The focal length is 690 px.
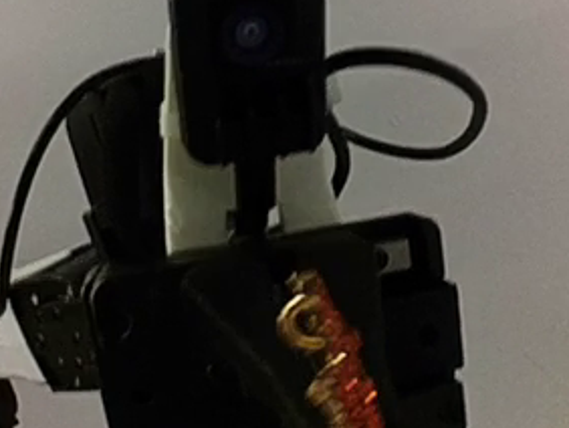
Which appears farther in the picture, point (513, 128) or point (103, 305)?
point (513, 128)

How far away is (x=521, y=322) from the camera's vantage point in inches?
26.34

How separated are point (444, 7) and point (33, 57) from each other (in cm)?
39.3

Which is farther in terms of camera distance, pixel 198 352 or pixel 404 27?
pixel 404 27

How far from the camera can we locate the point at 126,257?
273 millimetres

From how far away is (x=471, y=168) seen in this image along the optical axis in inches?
25.52

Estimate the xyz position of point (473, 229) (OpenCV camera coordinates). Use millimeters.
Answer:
(182, 16, 655)

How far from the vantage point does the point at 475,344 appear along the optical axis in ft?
2.19

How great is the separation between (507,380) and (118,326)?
1.936 ft

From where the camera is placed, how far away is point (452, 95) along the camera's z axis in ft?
2.10

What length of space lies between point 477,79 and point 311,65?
1.698ft

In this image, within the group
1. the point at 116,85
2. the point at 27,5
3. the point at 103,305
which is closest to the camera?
the point at 103,305

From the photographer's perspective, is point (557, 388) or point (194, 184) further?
point (557, 388)

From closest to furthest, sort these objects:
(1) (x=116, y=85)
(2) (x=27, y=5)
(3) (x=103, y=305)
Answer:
1. (3) (x=103, y=305)
2. (1) (x=116, y=85)
3. (2) (x=27, y=5)

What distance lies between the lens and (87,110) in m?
0.26

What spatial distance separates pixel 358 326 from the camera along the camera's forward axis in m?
0.15

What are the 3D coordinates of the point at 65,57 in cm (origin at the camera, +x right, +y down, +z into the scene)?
(-20.4, -14.2, 61.2)

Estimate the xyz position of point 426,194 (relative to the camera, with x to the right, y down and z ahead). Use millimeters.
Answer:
(134, -18, 647)

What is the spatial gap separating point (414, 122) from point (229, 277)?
506 mm

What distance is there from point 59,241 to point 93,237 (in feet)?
1.20

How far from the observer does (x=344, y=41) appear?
627 mm

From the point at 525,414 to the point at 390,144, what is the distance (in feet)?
1.05

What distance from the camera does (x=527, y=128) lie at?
0.65 meters
